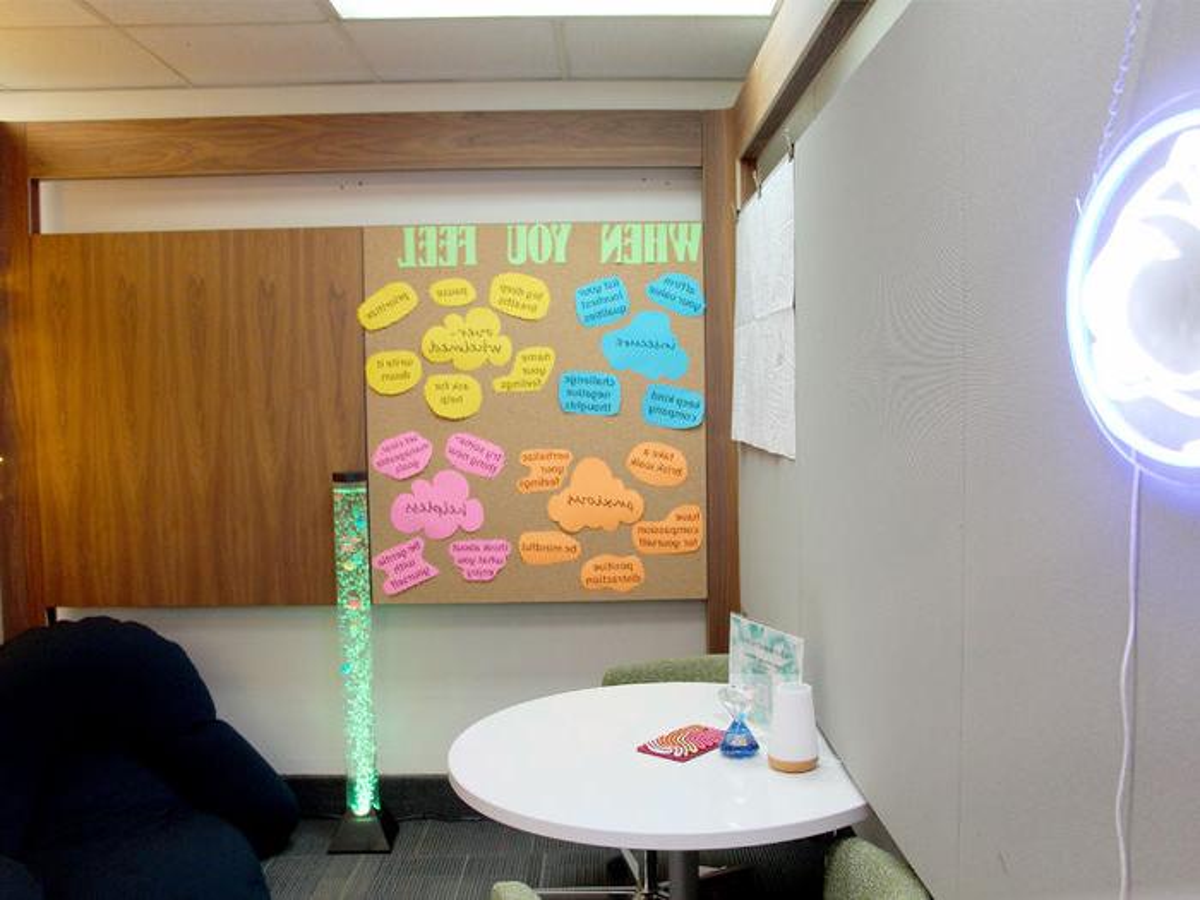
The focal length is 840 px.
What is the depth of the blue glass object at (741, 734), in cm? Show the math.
Edge pixels: (738, 716), (738, 759)
Physical size ≈ 8.7 cm
Apparent size = 759 − 716 = 43 px
Distance = focal length × physical size ÷ apparent size = 840 × 8.7 ÷ 43 = 170.0 cm
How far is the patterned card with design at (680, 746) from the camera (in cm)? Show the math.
Edge pixels: (636, 751), (724, 733)
Physical size ≈ 18.9 cm
Apparent size = √((724 − 636)² + (751 − 733)²) = 90 px
Distance = focal length × physical size ÷ apparent size = 840 × 18.9 ÷ 90 = 176.4 cm
